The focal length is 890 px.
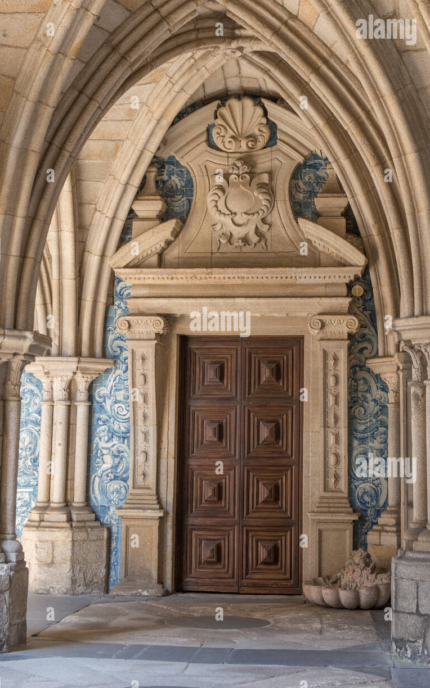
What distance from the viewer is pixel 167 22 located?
5.37 meters

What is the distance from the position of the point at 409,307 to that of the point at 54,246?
313cm

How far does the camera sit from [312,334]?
6.79 meters

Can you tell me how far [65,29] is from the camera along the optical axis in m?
4.79

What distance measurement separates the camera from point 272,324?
22.7ft

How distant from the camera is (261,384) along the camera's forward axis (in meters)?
7.05

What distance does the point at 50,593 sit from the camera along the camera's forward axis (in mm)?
6720

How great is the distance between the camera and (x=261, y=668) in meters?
4.37

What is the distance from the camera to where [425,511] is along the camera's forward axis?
15.9 feet

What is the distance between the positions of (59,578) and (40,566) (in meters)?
0.17

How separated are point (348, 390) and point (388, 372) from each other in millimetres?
352

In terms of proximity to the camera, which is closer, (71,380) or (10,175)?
(10,175)

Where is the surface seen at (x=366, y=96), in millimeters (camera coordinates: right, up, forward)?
(947, 1548, 5589)

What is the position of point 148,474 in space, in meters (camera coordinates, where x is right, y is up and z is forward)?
(-0.51, -1.00, 6.86)

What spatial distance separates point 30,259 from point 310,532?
3021 mm

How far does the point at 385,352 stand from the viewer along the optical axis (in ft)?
21.8

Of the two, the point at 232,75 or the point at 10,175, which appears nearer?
the point at 10,175

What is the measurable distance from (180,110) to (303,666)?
4.50 metres

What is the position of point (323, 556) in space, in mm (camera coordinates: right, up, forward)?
(798, -1565, 6578)

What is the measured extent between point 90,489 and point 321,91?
3.49 metres
